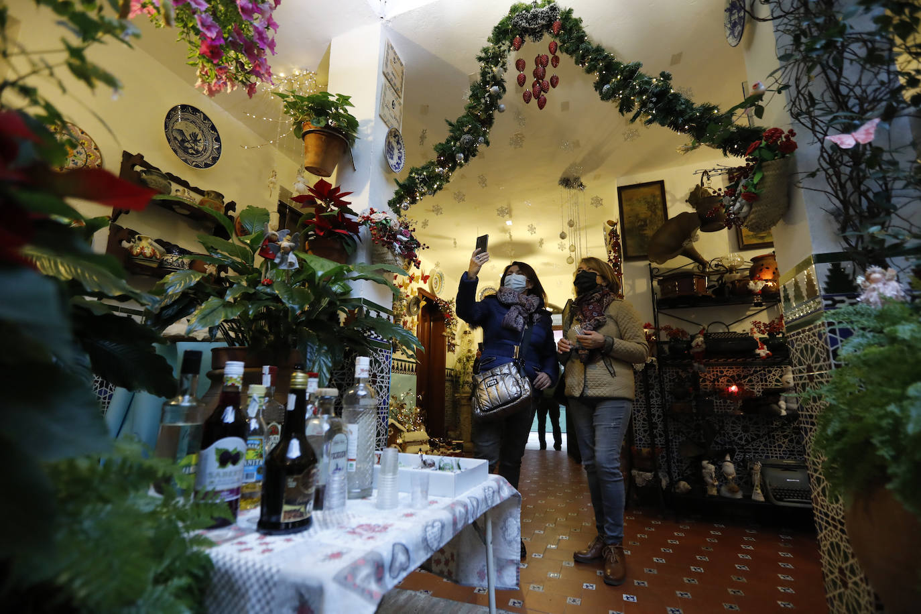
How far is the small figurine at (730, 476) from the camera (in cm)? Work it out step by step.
Endpoints: (725, 454), (738, 498)
Real size ≈ 34.1 cm
Size in the image = sqrt((738 - 725)^2 + (498 - 454)^2) = 46 px
Focal length ≈ 430 px
Distance from the camera = focal length * real size / size in the image = 430 * 34.1 / 46 = 318.8 cm
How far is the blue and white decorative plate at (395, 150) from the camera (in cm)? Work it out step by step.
Endpoints: (394, 127), (394, 172)
Real size ≈ 29.5 cm
Size in the image = 172 - 127 = 45 px
Distance from the camera = focal length * real size / size in the image = 430 * 29.5 / 45 = 281.9 cm
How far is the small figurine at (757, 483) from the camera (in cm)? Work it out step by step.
Endpoints: (754, 461), (759, 502)
Real size ≈ 29.2 cm
Size in the image = sqrt((759 - 754)^2 + (502 - 461)^2) = 41 px
Distance from the camera = focal length * real size / size in the image = 430 * 29.2 / 41 = 306.2 cm
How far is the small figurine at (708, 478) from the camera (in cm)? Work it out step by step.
Endpoints: (706, 459), (713, 496)
Real size ≈ 27.8 cm
Size in the image = sqrt((713 - 706)^2 + (496 - 459)^2) = 38 px
Distance from the camera = focal length * real size / size in the image = 430 * 27.8 / 38 = 314.6 cm
